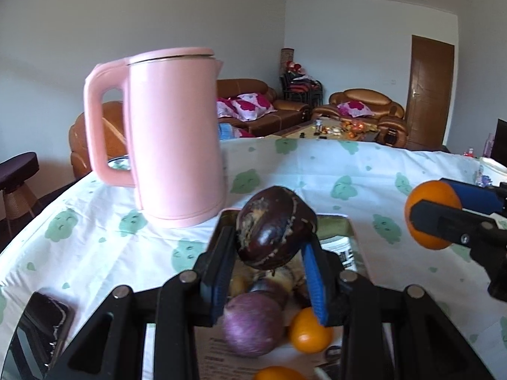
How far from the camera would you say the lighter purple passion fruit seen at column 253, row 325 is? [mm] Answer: 128 millimetres
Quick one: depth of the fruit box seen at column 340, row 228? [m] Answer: 0.25 metres
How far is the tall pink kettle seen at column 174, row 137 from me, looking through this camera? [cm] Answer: 25 centimetres
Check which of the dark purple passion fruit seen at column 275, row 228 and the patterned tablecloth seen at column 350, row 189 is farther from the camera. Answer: The patterned tablecloth
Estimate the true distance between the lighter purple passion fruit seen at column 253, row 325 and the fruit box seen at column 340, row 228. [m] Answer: 0.16 metres
